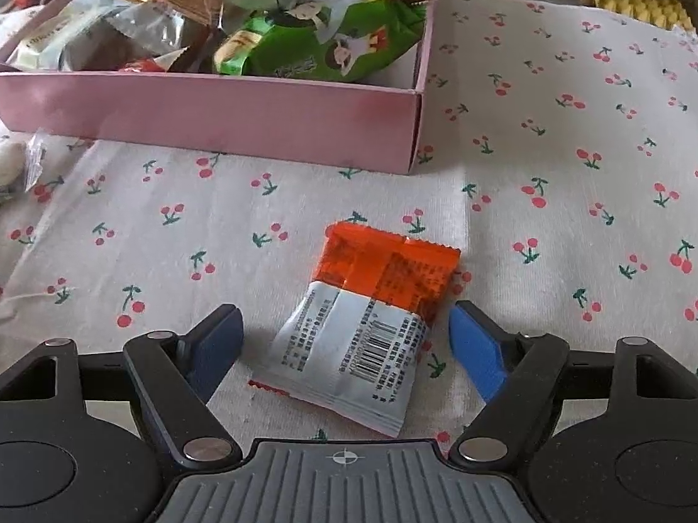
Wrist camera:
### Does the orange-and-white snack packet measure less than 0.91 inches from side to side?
Nope.

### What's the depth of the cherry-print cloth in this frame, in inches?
8 inches.

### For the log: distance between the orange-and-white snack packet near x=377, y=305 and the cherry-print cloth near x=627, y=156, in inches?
6 inches.

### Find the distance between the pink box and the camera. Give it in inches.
8 inches.

